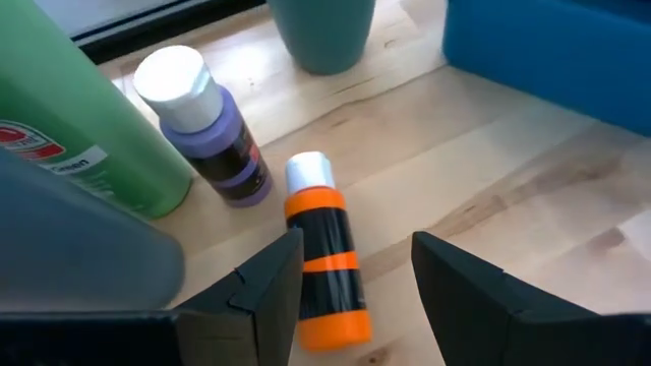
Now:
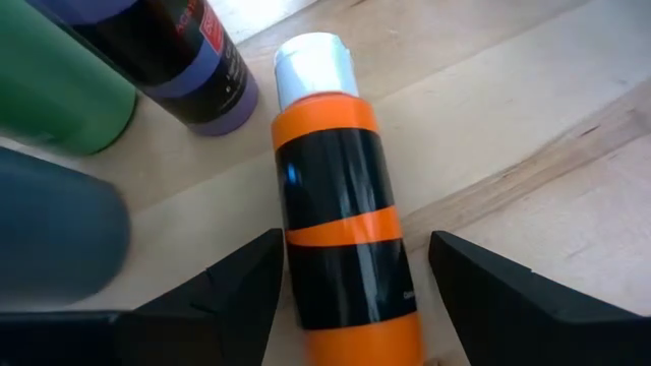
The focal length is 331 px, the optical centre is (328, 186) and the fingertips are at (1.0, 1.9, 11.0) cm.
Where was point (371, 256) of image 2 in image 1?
[341, 277]
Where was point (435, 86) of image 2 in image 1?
[381, 179]
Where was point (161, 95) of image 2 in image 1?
[220, 185]
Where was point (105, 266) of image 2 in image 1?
[165, 290]
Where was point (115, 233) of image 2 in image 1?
[174, 268]
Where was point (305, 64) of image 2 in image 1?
[304, 170]
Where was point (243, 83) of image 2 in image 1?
[265, 176]
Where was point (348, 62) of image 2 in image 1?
[328, 167]
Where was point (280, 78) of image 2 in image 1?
[289, 176]
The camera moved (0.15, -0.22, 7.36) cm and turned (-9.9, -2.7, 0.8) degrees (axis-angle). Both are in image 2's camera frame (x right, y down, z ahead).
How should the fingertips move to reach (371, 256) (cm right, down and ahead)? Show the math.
Match in image 1: (341, 277)
Lens distortion: small
Corrected for the turn = (341, 277) rotated by (9.9, 2.7, -0.8) degrees = (357, 218)
Parallax in y = 218 - 256 = -38 px
Pixels from centre = 218 - 186 = 32 px
Depth = (focal length * move down - pixels from centre * move ahead) / parallax = (331 * (-0.22) - 32 * 7.36) / (-38) = (-72.82 - 235.52) / (-38) = -308.34 / (-38) = 8.1 cm
Right of the camera = (x - centre x) * depth / focal length = (371 - 328) * 8.1 / 331 = 1.1 cm
Down from the camera = (y - centre y) * depth / focal length = (256 - 186) * 8.1 / 331 = 1.7 cm
Offset = (right, down, depth) - fingertips = (1.1, 1.7, 8.1) - (1.0, 1.9, 11.0) = (0.1, -0.2, -2.9) cm
Between the fingers? maybe
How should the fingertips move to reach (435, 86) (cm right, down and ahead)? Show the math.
Match in image 1: (381, 179)
Lens distortion: small
Corrected for the turn = (381, 179) rotated by (9.9, 2.7, -0.8) degrees = (398, 120)
Parallax in x = 398 - 435 = -37 px
Pixels from centre = 398 - 328 = 70 px
Depth = (focal length * move right - pixels from centre * move ahead) / parallax = (331 * 0.15 - 70 * 7.36) / (-37) = (49.65 - 515.2) / (-37) = -465.55 / (-37) = 12.6 cm
Right of the camera = (x - centre x) * depth / focal length = (435 - 328) * 12.6 / 331 = 4.1 cm
Down from the camera = (y - centre y) * depth / focal length = (86 - 186) * 12.6 / 331 = -3.8 cm
Offset = (right, down, depth) - fingertips = (4.1, -3.8, 12.6) - (1.0, 1.9, 11.0) = (3.1, -5.7, 1.6) cm
Between the fingers? no
